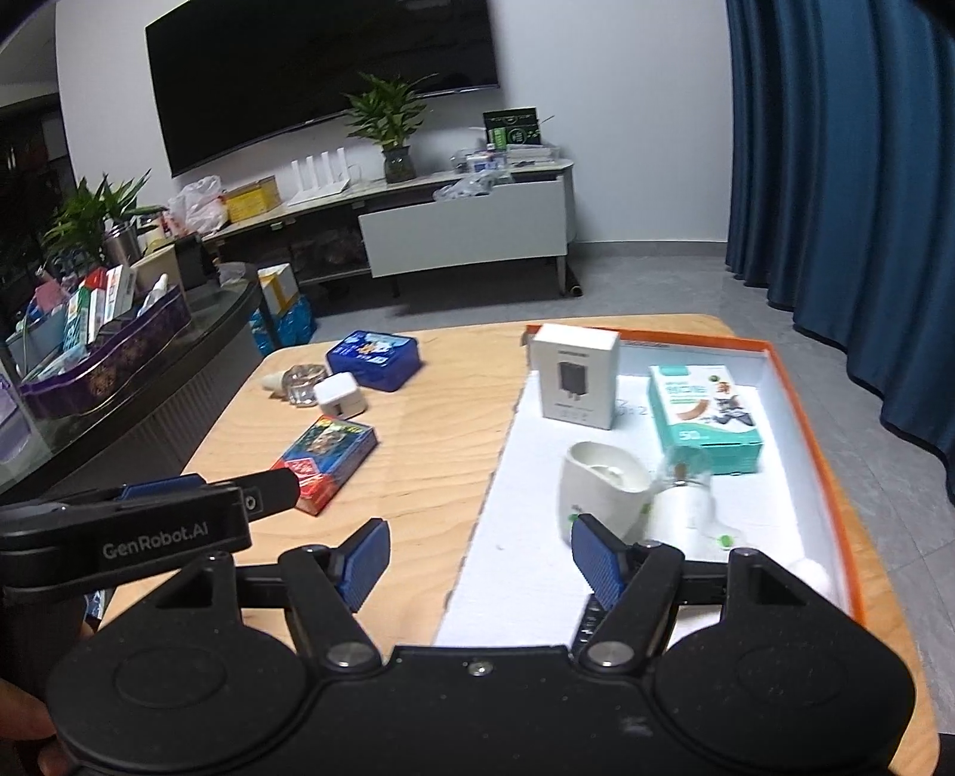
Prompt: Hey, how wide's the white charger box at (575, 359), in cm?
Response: I'd estimate 5.9 cm.

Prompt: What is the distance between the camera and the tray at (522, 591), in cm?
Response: Roughly 25.2 cm.

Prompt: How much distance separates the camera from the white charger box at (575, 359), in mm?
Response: 316 mm.

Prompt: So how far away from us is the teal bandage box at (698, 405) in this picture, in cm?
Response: It's 30.7 cm away.

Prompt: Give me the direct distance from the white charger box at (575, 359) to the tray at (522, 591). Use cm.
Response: About 16.5 cm.

